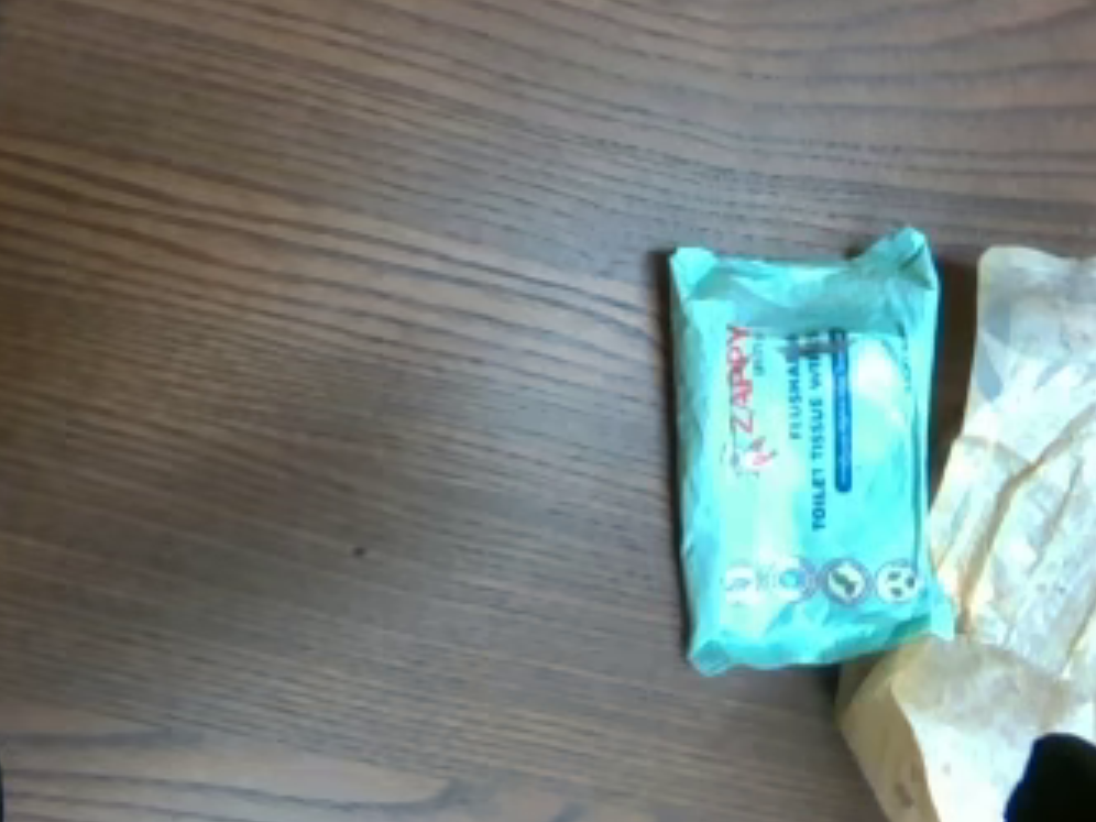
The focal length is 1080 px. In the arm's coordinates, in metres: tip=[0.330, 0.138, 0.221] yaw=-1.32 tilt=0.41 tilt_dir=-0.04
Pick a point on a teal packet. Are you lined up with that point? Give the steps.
Teal packet: at (800, 335)
Going straight down, the gripper lands at: (400, 464)
Error right in the picture ≈ 0.113 m
Error up in the picture ≈ 0.040 m
Picture right, in the arm's axes = (cos(yaw), sin(yaw)) = (cos(-1.32), sin(-1.32)) = (0.248, -0.969)
Picture up, in the arm's axes = (-sin(yaw), cos(yaw)) = (0.969, 0.248)
Move = error right × picture right + error up × picture up = 0.113 × (0.248, -0.969) + 0.040 × (0.969, 0.248) = (0.067, -0.100) m
Target = tip + move = (0.330, 0.138) + (0.067, -0.100) = (0.397, 0.038) m
Distance to move = √(0.067² + (-0.100)²) = 0.120 m
Lined up (within 0.02 m)? 0.120 ≥ 0.02, so no
